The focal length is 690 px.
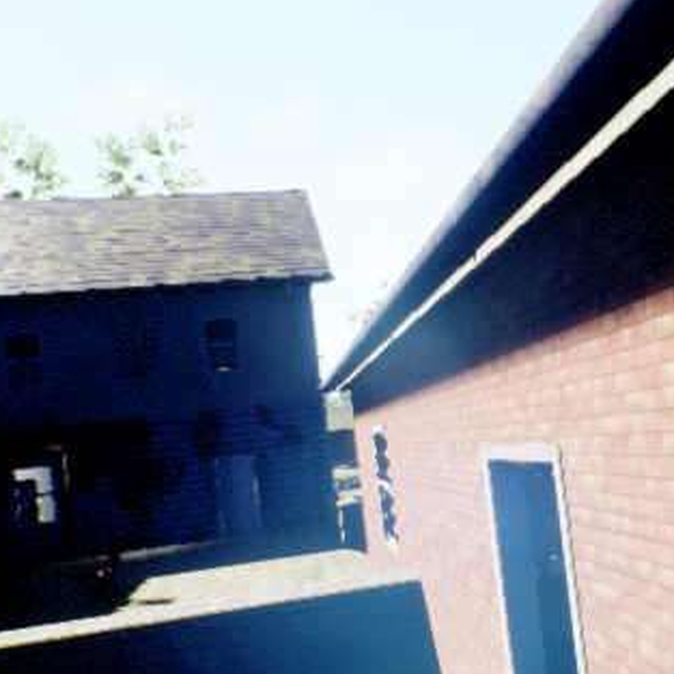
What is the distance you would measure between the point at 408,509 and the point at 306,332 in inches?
510

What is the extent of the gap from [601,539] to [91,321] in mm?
18322

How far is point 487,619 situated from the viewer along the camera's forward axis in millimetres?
4504

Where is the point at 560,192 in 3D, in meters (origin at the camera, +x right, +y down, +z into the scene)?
(0.87, -0.54, 2.63)

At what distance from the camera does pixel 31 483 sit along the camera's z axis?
74.8 ft

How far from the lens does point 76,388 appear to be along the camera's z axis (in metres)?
19.1

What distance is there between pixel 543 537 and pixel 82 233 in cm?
1718

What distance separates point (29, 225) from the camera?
76.0 ft

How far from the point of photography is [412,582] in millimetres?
6760

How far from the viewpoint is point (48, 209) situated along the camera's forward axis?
79.7 feet

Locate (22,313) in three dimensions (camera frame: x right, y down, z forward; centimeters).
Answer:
(-804, -48, 1930)

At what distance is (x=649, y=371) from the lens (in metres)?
2.31

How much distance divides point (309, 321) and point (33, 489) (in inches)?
419

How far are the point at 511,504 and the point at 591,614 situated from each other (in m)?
1.35

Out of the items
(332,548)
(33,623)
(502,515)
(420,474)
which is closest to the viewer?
(502,515)

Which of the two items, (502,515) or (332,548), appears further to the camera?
(332,548)

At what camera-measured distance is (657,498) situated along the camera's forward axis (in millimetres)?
2290

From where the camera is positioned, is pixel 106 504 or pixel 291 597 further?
pixel 106 504

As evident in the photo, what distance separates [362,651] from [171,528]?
13055 millimetres

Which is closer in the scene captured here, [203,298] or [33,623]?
[33,623]

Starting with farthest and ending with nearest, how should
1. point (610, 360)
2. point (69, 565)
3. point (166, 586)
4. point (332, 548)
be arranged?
point (69, 565) → point (332, 548) → point (166, 586) → point (610, 360)

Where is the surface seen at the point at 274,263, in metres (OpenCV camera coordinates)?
(-1.67, -1.99, 20.54)

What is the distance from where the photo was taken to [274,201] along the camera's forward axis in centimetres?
2496
